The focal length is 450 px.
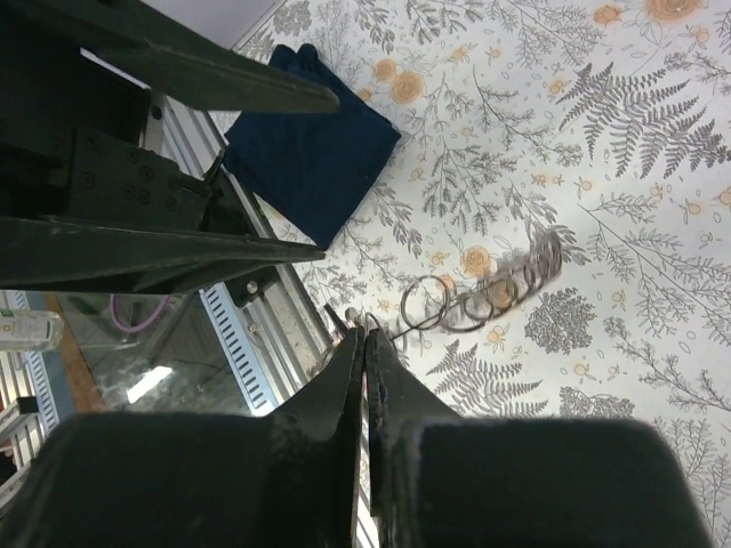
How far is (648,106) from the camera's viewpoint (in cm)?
40.4

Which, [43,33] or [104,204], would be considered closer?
[43,33]

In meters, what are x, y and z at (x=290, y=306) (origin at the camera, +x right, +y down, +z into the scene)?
(-0.094, 0.033, 0.537)

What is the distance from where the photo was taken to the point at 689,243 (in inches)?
14.78

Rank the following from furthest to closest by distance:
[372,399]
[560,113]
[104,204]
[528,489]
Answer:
[560,113] → [104,204] → [372,399] → [528,489]

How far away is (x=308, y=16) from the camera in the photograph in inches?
23.33

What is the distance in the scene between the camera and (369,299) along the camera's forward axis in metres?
0.49

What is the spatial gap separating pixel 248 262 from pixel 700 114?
41.6 centimetres

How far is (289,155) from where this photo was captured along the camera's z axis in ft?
1.75

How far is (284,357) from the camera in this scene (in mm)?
530

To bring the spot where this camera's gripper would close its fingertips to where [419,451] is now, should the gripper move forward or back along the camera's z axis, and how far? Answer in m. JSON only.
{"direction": "back", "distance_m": 0.115}

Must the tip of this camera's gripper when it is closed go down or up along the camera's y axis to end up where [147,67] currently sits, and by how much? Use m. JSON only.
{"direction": "up", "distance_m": 0.092}

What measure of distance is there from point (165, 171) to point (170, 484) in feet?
0.61

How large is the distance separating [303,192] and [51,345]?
50.3 centimetres

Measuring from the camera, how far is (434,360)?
45.4 centimetres

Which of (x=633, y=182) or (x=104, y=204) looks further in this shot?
(x=633, y=182)

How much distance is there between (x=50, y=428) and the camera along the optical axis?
693mm

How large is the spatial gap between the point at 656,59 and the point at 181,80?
1.422 feet

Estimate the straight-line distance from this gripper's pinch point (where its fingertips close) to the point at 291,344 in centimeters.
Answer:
39.5

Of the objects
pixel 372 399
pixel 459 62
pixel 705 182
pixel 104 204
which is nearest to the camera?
pixel 372 399

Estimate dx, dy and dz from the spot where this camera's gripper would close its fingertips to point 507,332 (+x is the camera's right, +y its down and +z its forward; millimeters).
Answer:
(133, 33, 278)

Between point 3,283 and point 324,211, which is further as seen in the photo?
point 324,211

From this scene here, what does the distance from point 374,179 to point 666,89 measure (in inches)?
11.39

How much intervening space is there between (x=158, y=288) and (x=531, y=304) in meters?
0.34

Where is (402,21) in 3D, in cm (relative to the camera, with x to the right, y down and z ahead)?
(4.0, -30.8, 53.0)

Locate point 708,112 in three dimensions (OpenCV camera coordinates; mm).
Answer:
(294, -145, 383)

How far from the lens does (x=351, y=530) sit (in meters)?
0.07
